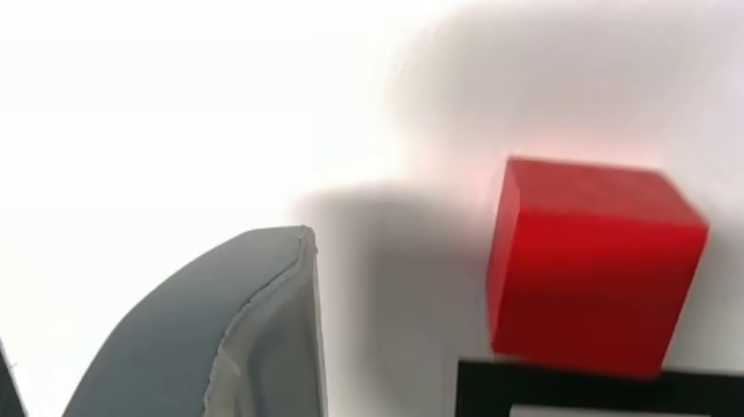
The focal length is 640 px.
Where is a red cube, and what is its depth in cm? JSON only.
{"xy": [598, 245], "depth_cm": 14.1}
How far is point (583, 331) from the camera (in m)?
0.151
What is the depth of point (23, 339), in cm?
23.9
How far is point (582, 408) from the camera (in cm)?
20.7
